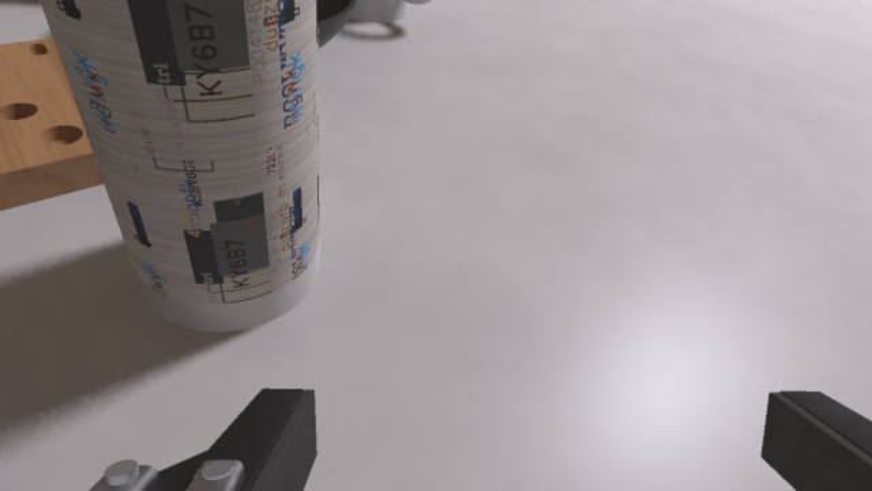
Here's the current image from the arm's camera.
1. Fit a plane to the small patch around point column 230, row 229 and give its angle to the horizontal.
90°
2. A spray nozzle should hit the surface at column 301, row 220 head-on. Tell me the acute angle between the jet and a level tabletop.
0°
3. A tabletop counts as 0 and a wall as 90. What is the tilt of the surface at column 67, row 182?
90°
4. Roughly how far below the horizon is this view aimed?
42°
